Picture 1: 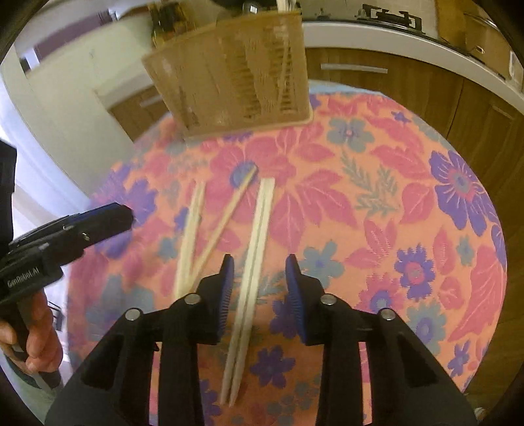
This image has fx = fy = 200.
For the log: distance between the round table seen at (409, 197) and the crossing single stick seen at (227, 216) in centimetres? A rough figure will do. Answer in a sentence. I'd say 18cm.
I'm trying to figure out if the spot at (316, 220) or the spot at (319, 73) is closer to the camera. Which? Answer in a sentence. The spot at (316, 220) is closer.
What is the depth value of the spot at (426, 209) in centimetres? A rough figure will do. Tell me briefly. Depth: 14cm.
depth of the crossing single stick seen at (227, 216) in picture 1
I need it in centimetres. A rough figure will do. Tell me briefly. Close to 18cm.
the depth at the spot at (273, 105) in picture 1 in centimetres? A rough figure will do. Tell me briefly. Roughly 21cm from the viewpoint.
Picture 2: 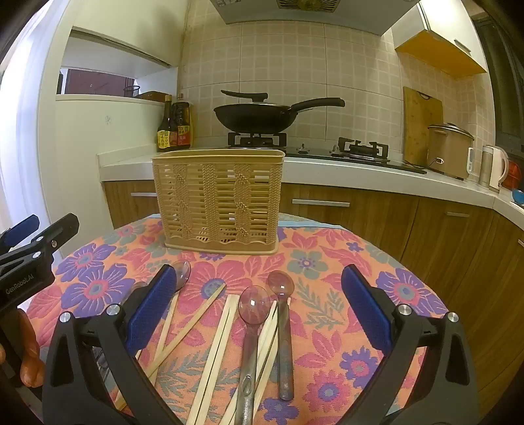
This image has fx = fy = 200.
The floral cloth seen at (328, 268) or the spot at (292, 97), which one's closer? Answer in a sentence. Pretty sure it's the floral cloth seen at (328, 268).
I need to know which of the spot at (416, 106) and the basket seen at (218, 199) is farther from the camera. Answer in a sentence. The spot at (416, 106) is the farther one.
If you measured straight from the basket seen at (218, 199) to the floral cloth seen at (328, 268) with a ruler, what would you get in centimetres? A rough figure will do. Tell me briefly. About 18cm apart.
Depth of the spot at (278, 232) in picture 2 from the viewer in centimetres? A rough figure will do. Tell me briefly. Depth: 37cm.
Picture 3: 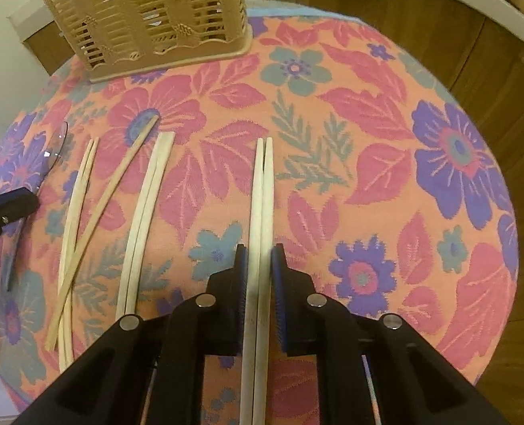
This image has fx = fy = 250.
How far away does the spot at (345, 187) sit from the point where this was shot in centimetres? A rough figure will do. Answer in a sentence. The depth is 14cm.
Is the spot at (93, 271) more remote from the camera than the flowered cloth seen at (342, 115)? no
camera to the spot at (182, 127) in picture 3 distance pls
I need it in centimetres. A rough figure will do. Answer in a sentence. The spot at (182, 127) in picture 3 sits about 17cm away.
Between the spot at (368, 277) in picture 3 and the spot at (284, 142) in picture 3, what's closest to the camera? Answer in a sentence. The spot at (368, 277) in picture 3 is in front.
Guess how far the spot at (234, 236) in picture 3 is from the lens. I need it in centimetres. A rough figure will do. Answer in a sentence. It's 14cm away.
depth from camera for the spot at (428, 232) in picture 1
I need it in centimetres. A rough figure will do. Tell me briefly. Approximately 13cm.
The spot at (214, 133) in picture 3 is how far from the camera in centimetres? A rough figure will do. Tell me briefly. 16cm or so.
